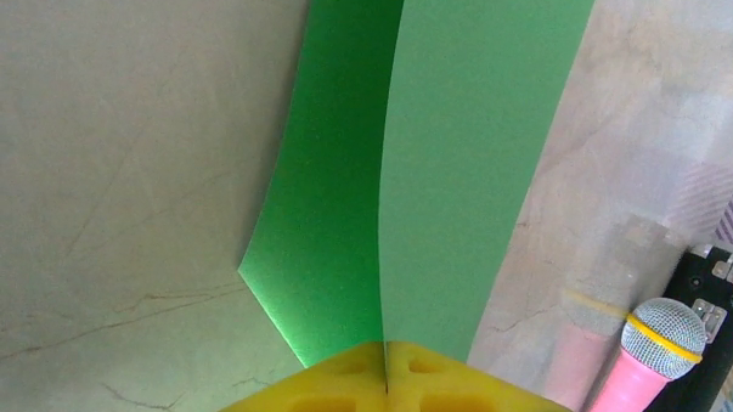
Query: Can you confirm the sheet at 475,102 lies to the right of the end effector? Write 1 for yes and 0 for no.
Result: 1
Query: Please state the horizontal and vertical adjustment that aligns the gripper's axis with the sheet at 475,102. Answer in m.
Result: Right: 0.025 meters, then up: 0.036 meters
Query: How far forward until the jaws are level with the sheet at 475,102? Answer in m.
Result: Approximately 0.058 meters
